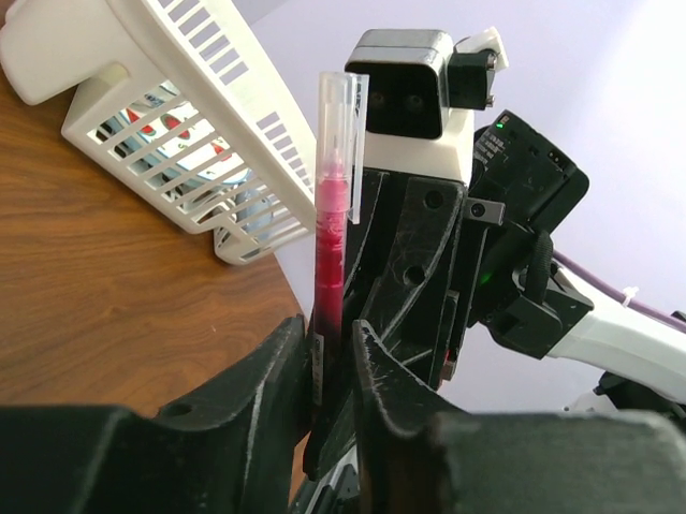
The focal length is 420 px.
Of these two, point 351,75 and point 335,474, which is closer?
point 351,75

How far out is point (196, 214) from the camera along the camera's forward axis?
0.475 meters

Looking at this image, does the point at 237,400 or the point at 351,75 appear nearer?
the point at 237,400

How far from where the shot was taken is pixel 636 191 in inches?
25.39

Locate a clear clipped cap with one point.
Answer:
(341,113)

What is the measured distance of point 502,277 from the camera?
273 mm

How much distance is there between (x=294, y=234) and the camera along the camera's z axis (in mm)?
524

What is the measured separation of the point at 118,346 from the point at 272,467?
298mm

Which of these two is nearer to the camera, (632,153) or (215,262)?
(215,262)

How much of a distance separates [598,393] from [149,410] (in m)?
0.435

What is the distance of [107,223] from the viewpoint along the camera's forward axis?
0.396 m

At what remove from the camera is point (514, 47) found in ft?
2.229

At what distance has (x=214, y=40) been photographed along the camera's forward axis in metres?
0.607

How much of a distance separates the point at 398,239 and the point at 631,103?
0.671 meters

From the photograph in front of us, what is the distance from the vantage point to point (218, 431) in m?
0.056

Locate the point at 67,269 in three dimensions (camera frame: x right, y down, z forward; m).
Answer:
(-0.217, 0.010, 0.329)

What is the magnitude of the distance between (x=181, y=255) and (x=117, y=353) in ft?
0.548

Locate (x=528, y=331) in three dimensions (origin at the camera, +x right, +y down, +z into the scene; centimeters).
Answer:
(12.5, 5.0, 27.7)
